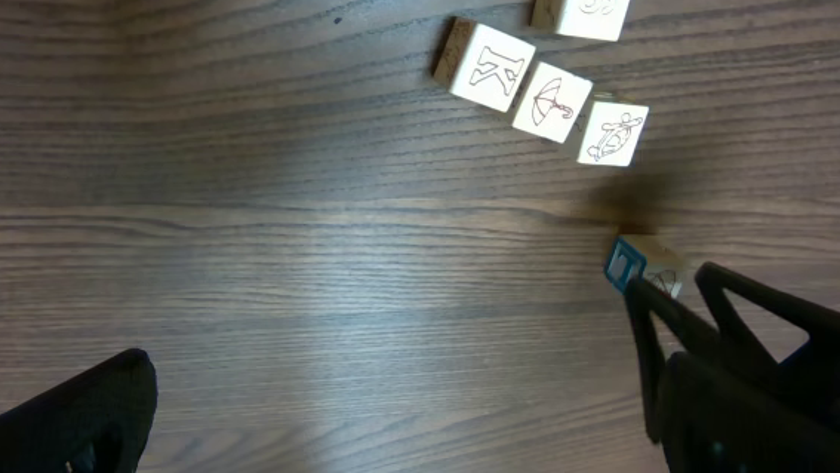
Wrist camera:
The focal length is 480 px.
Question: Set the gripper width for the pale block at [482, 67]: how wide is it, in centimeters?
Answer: It measures about 4 cm.

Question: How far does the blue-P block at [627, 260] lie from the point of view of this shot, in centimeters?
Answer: 28 cm.

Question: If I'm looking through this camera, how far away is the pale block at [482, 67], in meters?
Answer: The depth is 0.20 m.

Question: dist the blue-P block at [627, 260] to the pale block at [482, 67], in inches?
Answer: approx 6 in

